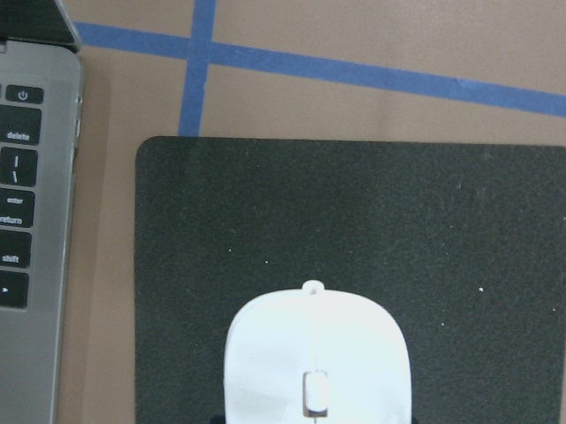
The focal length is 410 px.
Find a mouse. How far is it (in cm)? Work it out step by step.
Pixel: (317, 354)
Edge pixels: (224, 352), (408, 352)
Apparent size = 408 - 224 = 184 px
True size: about 6.3 cm
Depth = focal length * true size / apparent size = 410 * 6.3 / 184 = 14.0 cm
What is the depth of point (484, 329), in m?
0.198
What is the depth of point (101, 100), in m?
0.191
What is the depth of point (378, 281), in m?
0.197
